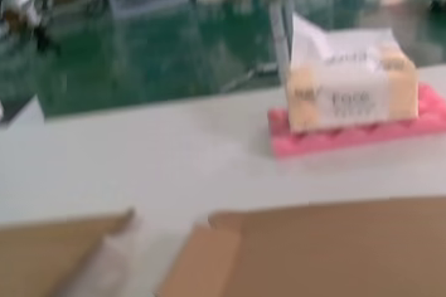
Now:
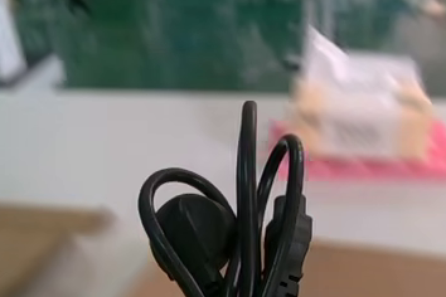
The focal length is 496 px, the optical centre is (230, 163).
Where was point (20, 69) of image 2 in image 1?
[0, 118]
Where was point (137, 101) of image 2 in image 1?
[133, 115]
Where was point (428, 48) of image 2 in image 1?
hidden
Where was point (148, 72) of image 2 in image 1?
[126, 102]
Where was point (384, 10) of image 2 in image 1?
[344, 9]
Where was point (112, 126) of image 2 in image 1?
[114, 140]
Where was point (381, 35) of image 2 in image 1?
hidden
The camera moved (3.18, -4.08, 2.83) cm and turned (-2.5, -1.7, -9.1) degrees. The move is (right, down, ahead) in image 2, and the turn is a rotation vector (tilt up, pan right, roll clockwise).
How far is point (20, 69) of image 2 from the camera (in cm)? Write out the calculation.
Match in image 1: (0, 118)
Lens distortion: small
Without the rotation = (0, 118) rotated by (2.5, 1.7, 9.1) degrees = (28, 62)
Shift in x = 28 - 20 = 8 px, too small to triangulate
Depth ≈ 233.5 cm
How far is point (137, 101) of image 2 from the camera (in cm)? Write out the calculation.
Match in image 1: (133, 115)
Lens distortion: small
Without the rotation = (133, 115) rotated by (2.5, 1.7, 9.1) degrees = (158, 80)
Shift in x = 158 - 137 = 21 px
Pixels from centre = 158 - 230 = -72 px
Depth = (focal length · move right - pixels from centre · move ahead) / shift = (496 · 3.18 - (-72) · 2.83) / 21 = (1577.28 - (-203.76)) / 21 = 1781.04 / 21 = 84.8 cm
